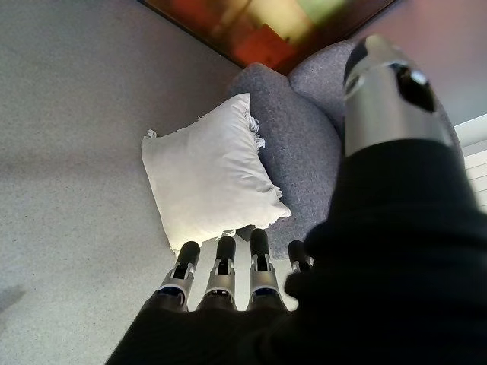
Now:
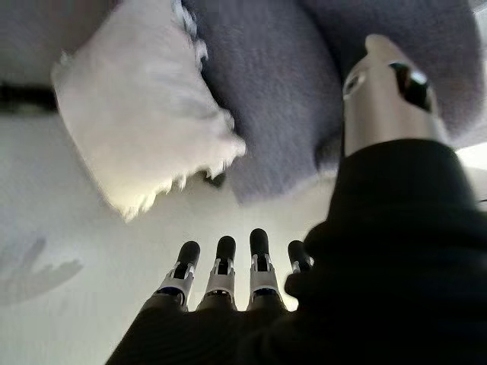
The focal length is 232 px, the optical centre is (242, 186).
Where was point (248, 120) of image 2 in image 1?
[292, 194]
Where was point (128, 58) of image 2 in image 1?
[215, 147]
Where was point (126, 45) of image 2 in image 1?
[215, 138]
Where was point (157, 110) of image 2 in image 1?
[232, 183]
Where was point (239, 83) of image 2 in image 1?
[287, 168]
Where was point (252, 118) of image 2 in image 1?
[295, 193]
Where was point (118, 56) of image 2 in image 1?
[208, 144]
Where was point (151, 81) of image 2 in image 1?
[230, 163]
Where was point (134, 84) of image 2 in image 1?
[217, 164]
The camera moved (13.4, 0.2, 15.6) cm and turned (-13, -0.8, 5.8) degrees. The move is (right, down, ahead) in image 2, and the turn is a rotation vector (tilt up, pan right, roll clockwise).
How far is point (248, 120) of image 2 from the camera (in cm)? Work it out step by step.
Match in image 1: (292, 194)
Lens distortion: small
With the camera's turn undone = (292, 194) rotated by (13, 0.8, -5.8) degrees = (294, 135)
Shift in x = 294 − 248 = 46 px
Pixels from centre = 294 − 242 = 52 px
Depth = (focal length × move right − pixels from centre × move ahead) / shift = (232 × 13.4 − 52 × 15.6) / 46 = (3108.8 − 811.2) / 46 = 2297.6 / 46 = 49.9 cm
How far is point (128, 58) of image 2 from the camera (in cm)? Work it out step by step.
Match in image 1: (215, 147)
Lens distortion: small
With the camera's turn undone = (215, 147) rotated by (13, 0.8, -5.8) degrees = (210, 93)
Shift in x = 210 − 128 = 82 px
Pixels from centre = 210 − 242 = -32 px
Depth = (focal length × move right − pixels from centre × move ahead) / shift = (232 × 13.4 − (-32) × 15.6) / 82 = (3108.8 − (-499.2)) / 82 = 3608 / 82 = 44.0 cm
